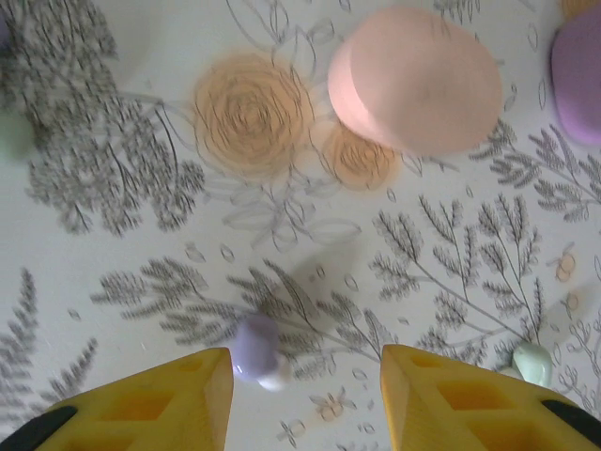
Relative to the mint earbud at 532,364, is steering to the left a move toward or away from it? Away from
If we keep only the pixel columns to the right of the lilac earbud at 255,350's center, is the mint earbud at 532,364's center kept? Yes
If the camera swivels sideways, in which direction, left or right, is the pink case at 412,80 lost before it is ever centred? Left
